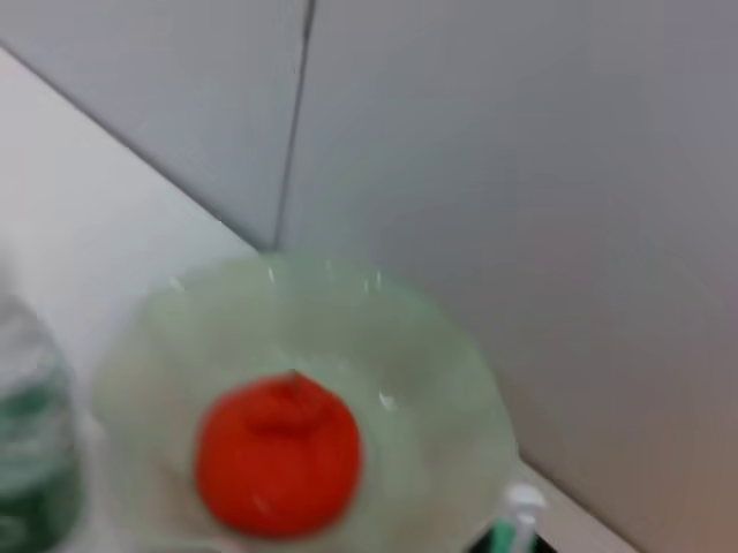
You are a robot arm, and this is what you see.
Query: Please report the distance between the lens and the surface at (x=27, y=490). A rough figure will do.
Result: 11 inches
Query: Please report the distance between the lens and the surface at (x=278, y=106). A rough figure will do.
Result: 18 inches
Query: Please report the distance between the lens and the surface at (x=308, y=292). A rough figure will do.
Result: 18 inches
